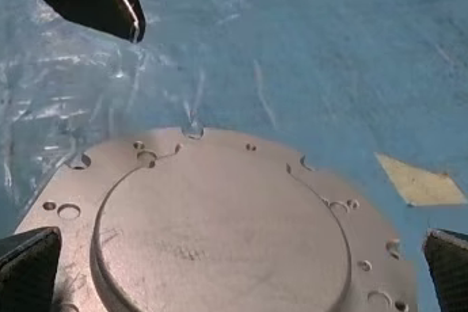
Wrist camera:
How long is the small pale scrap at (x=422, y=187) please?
2.9 cm
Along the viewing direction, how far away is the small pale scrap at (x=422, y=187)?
20.0 cm
